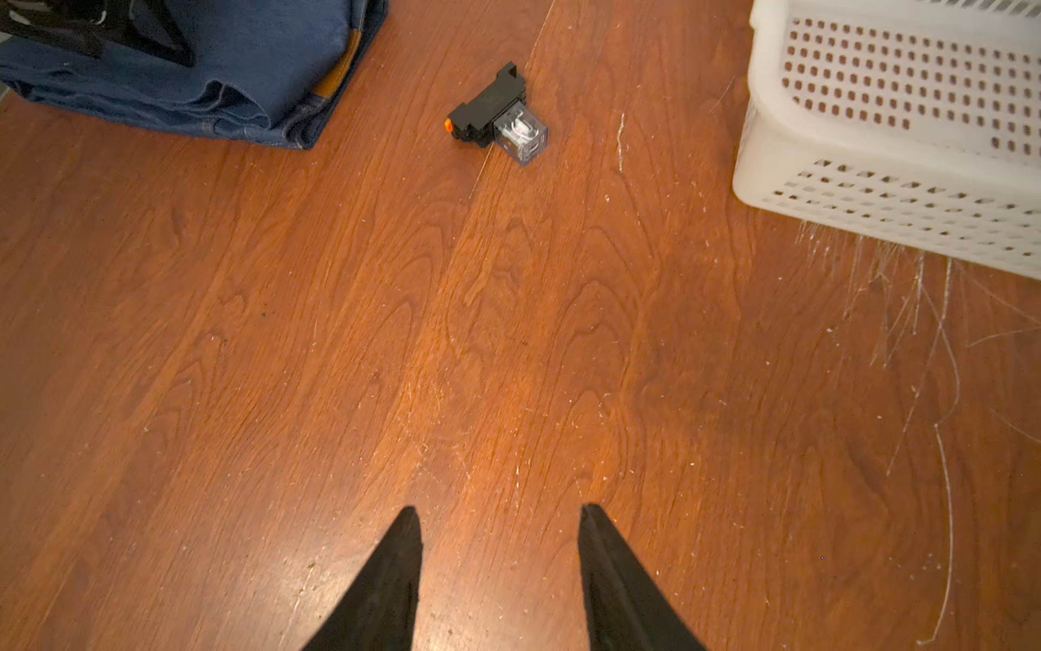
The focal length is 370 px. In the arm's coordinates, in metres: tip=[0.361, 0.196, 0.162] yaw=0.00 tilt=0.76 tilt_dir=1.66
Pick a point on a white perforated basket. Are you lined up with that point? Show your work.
White perforated basket: at (891, 141)
Spot straight below the gripper: (516, 471)
Error right in the image ≈ 0.175 m
Error up in the image ≈ 0.137 m
Image right, in the arm's axes = (cos(yaw), sin(yaw)) = (cos(0.00), sin(0.00)) = (1.000, 0.000)
Image up, in the arm's axes = (-sin(yaw), cos(yaw)) = (0.000, 1.000)
Move = error right × image right + error up × image up = 0.175 × (1.000, 0.000) + 0.137 × (0.000, 1.000) = (0.175, 0.137) m
Goal = tip + move = (0.361, 0.196) + (0.175, 0.137) = (0.536, 0.333) m
Distance to move = √(0.175² + 0.137²) = 0.222 m
Lined up (within 0.02 m)? 0.222 ≥ 0.02, so no
